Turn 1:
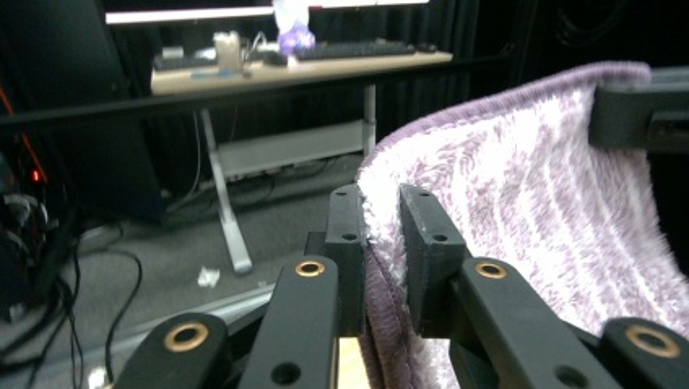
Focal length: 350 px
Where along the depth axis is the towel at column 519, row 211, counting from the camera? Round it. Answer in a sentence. The distance between the lens and the towel at column 519, row 211 is 0.12 m.
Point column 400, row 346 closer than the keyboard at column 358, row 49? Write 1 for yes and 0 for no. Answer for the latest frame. 1
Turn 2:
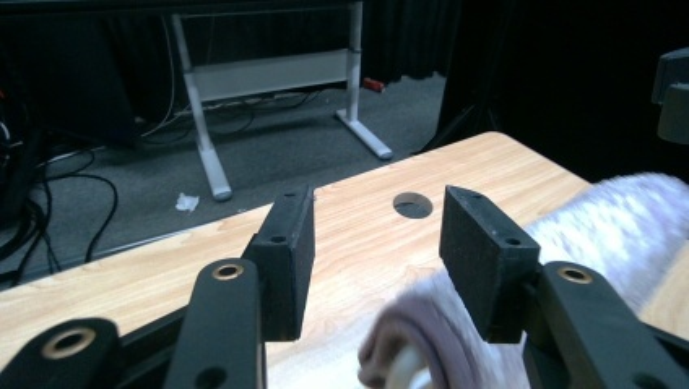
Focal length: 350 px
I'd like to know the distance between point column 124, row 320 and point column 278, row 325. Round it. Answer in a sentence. The distance separating point column 124, row 320 and point column 278, row 325 is roughly 0.30 m.
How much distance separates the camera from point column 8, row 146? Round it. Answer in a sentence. Point column 8, row 146 appears at a camera distance of 1.35 m.
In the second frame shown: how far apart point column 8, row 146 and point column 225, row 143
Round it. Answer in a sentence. The straight-line distance between point column 8, row 146 and point column 225, row 143 is 0.80 m.
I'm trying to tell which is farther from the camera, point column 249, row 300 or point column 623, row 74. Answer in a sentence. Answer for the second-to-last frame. Depth comparison of point column 249, row 300 and point column 623, row 74: the farther is point column 249, row 300.
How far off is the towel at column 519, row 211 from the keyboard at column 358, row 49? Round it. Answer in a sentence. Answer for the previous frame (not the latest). Measured in 3D, the distance from the keyboard at column 358, row 49 to the towel at column 519, row 211 is 1.35 m.
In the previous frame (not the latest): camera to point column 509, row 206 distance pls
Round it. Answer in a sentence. In camera coordinates, point column 509, row 206 has a depth of 0.12 m.
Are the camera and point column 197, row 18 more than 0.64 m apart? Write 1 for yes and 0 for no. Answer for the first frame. 1
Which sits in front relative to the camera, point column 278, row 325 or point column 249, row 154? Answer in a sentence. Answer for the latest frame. In the depth comparison of point column 278, row 325 and point column 249, row 154, the closer one is point column 278, row 325.
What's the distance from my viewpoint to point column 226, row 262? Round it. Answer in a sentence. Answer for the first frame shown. Point column 226, row 262 has a depth from the camera of 1.44 m.
